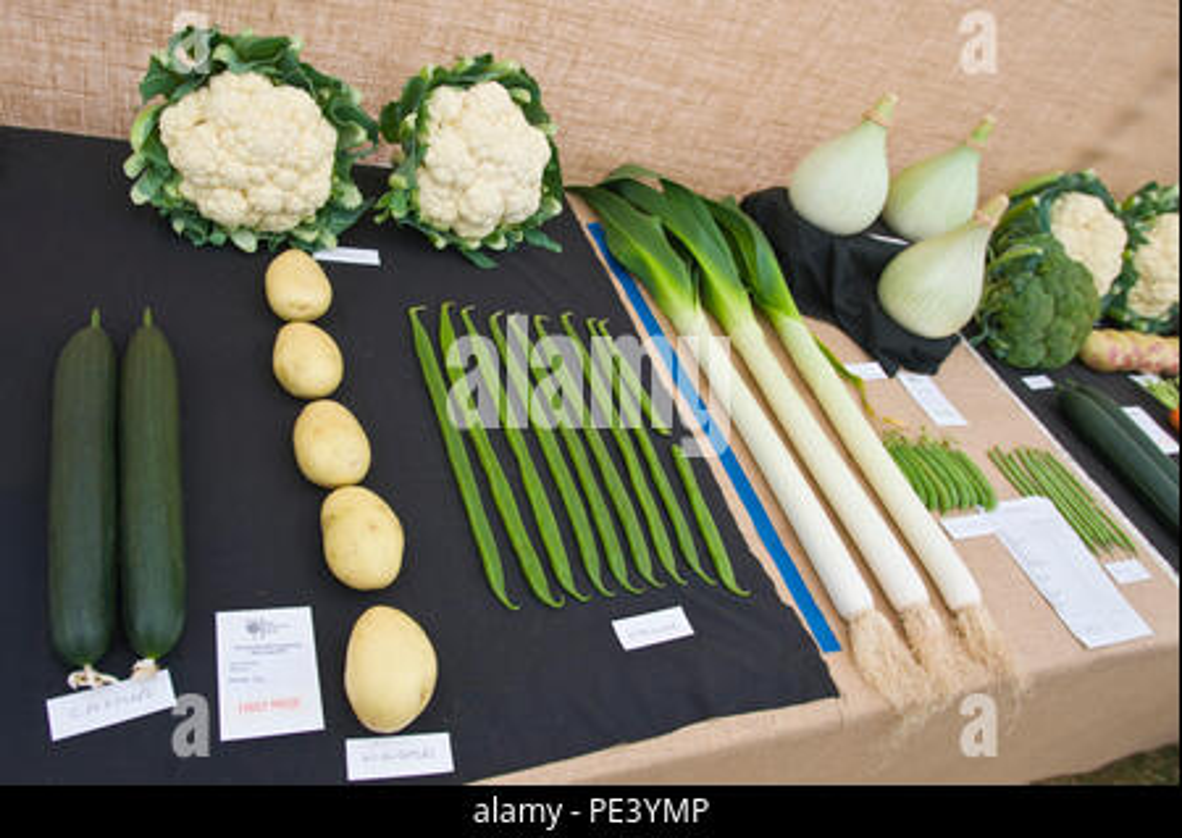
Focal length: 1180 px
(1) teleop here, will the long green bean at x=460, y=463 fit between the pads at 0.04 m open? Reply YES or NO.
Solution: YES
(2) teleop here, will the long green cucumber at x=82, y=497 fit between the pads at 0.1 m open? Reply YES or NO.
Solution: YES
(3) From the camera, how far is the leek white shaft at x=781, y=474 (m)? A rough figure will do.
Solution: 1.5
